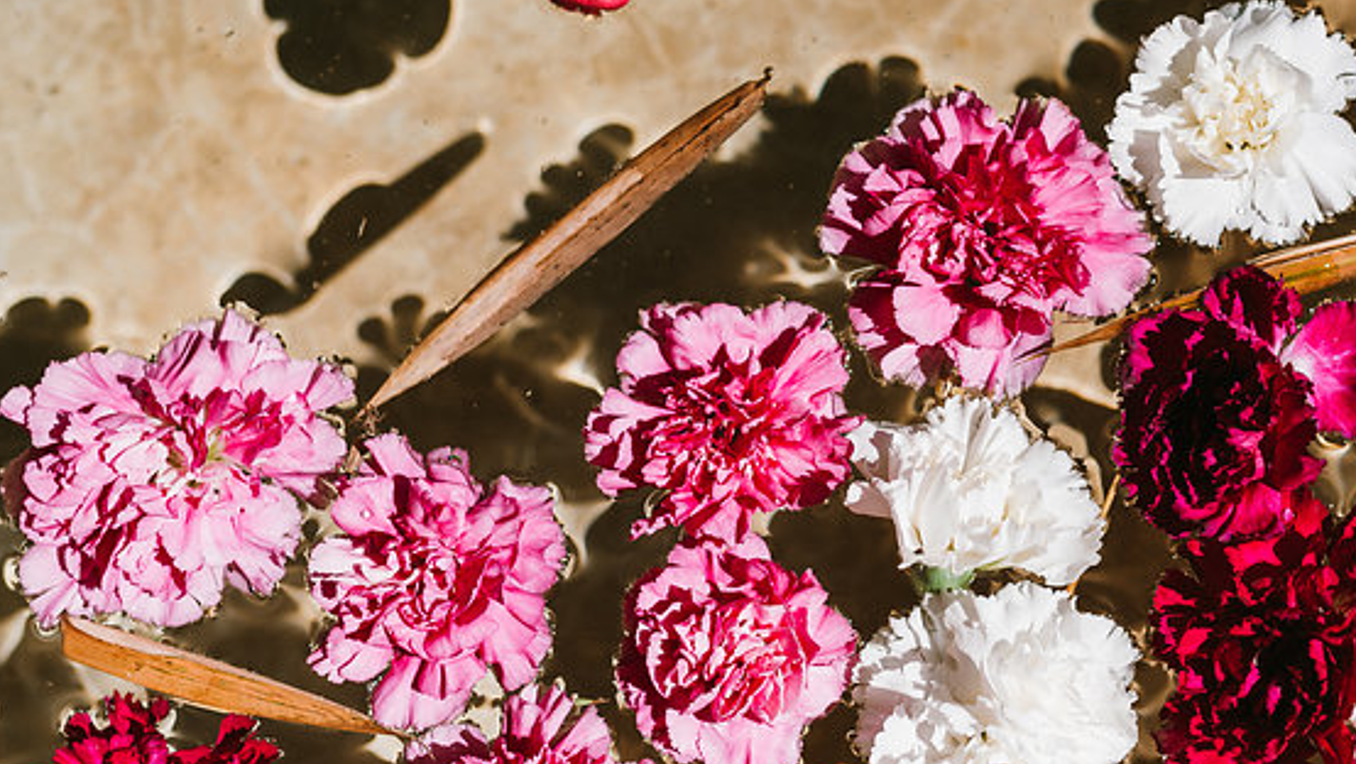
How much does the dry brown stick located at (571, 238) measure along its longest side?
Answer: approx. 4.1 inches
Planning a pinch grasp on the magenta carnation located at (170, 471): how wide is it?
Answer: approx. 2.7 inches
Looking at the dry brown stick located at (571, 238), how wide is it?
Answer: approx. 0.4 inches
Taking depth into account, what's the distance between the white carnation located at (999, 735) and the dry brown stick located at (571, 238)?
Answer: approx. 5.1 inches
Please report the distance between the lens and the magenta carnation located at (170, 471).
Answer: approx. 16.3 inches
